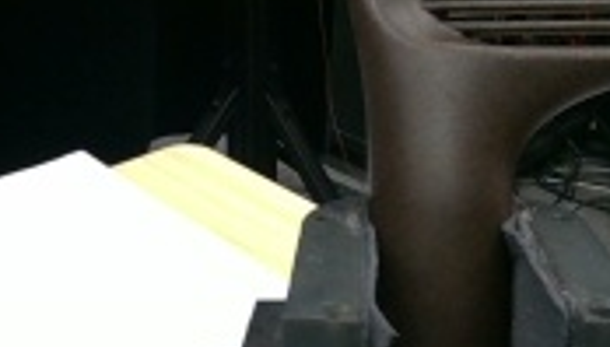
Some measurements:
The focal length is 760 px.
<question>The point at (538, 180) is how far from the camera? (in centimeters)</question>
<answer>Estimated at 196.5 cm.</answer>
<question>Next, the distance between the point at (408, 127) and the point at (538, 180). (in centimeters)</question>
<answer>I'd say 196.8 cm.</answer>
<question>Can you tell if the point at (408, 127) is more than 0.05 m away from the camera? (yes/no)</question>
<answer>yes</answer>
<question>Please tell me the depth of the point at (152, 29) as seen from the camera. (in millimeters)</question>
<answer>1456 mm.</answer>
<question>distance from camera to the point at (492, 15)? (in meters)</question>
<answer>Approximately 0.092 m.</answer>
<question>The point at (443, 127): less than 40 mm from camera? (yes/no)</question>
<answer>no</answer>
